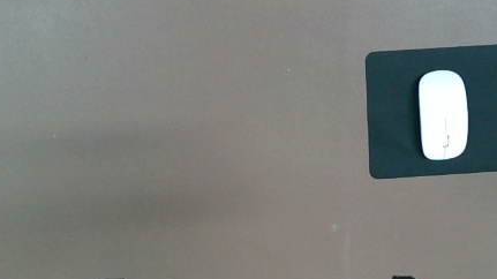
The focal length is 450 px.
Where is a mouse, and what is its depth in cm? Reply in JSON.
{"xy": [443, 99], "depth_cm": 54.5}
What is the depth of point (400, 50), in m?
0.549
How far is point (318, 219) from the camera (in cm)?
58.2
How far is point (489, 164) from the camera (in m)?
0.572
